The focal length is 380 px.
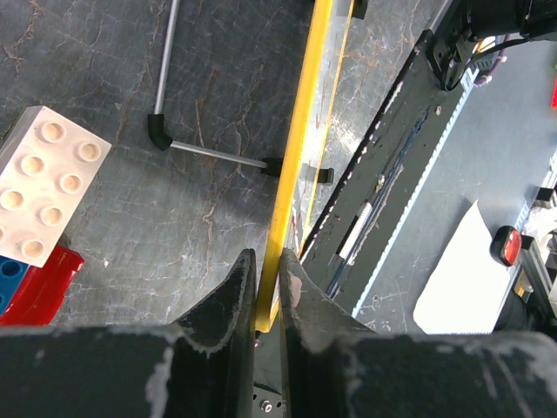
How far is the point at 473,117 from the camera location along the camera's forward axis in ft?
1.777

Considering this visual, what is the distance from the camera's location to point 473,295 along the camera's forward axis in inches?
25.67

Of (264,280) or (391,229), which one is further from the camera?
(391,229)

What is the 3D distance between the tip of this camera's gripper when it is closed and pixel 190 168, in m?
0.155

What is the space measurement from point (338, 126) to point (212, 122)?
0.140 m

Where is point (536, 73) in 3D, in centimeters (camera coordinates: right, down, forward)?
(44.5, -23.4, 65.2)

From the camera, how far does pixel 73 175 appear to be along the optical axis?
165 mm

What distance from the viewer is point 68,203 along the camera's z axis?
0.544ft

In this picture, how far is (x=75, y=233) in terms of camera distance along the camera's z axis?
0.240 m

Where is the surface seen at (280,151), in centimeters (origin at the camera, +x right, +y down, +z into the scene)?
(0.2, -5.1, 33.4)

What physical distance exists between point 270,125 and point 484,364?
0.987 feet

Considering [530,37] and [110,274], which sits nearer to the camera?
[110,274]

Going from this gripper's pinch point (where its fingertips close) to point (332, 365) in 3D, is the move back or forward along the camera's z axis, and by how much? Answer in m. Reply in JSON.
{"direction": "back", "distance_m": 0.116}

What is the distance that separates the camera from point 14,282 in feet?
0.566

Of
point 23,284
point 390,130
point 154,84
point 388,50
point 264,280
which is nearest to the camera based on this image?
point 264,280

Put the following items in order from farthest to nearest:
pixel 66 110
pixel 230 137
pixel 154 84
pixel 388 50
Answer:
pixel 388 50 > pixel 230 137 > pixel 154 84 > pixel 66 110

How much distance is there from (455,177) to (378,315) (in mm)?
228

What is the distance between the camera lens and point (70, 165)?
16.3 centimetres

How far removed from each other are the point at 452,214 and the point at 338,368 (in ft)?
1.903

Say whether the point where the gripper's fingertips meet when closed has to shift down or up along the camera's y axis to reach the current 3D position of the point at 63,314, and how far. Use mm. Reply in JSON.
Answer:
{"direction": "down", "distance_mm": 51}

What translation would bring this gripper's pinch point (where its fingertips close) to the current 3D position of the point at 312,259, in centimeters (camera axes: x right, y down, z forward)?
(3.9, 3.2, 23.8)

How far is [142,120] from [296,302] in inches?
8.09

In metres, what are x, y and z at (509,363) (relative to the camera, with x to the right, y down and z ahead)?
(0.021, 0.014, 0.034)

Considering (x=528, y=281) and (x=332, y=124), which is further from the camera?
(x=528, y=281)

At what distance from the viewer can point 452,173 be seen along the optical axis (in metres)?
0.531

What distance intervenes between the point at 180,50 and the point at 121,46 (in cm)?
4.0

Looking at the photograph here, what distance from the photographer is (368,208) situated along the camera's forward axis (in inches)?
16.87
